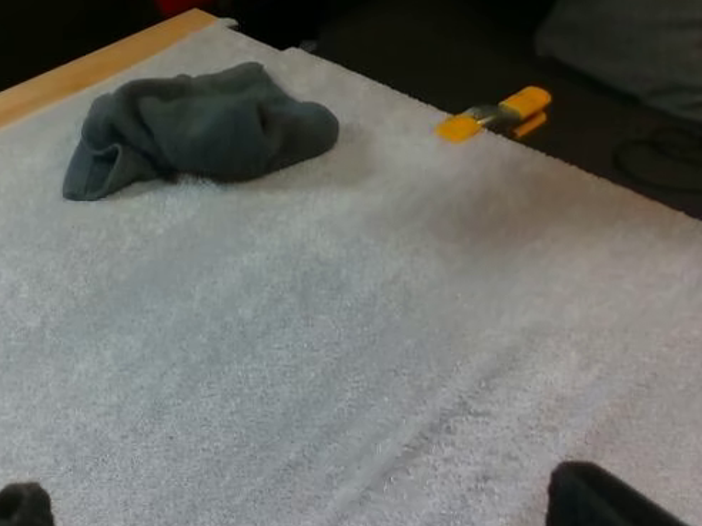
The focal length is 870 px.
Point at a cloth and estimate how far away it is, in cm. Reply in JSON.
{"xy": [227, 127], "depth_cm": 63.0}
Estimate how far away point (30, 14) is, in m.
1.019
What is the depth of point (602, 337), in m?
0.561
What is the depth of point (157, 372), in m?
0.528
